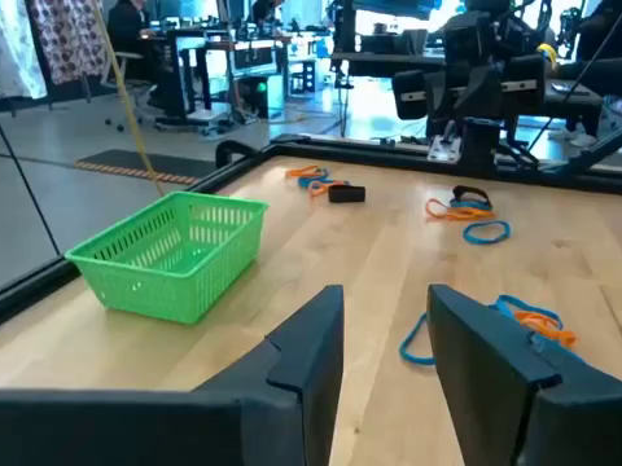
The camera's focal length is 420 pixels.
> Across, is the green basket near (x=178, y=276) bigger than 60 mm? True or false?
true
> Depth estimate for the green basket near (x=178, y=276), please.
30.3 cm
